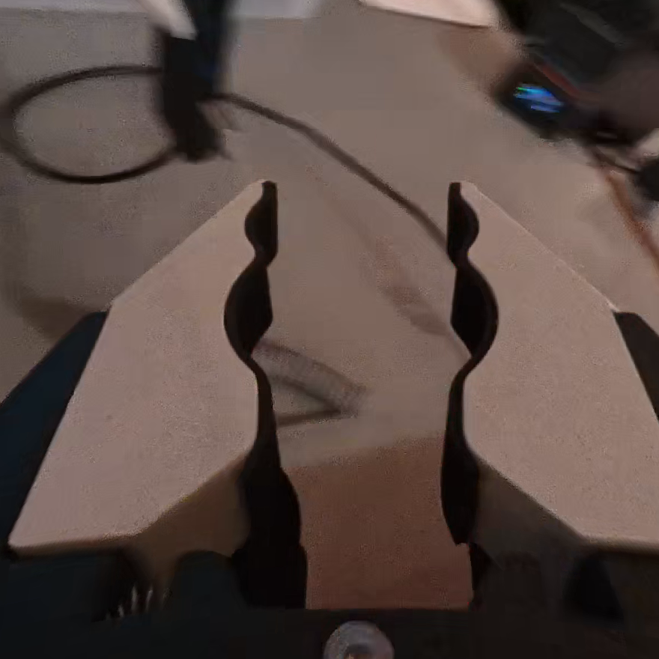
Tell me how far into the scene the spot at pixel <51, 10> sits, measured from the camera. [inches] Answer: Roughly 14.7 inches
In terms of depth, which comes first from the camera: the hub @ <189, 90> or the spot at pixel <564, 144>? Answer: The hub @ <189, 90>
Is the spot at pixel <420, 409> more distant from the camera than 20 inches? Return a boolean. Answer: False
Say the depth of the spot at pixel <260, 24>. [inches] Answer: Roughly 17.5 inches
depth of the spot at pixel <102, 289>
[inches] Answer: Roughly 12.6 inches
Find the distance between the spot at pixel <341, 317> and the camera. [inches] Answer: Roughly 14.7 inches
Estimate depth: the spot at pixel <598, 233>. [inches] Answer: Roughly 20.1 inches
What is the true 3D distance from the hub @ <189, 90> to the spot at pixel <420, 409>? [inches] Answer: Roughly 9.1 inches
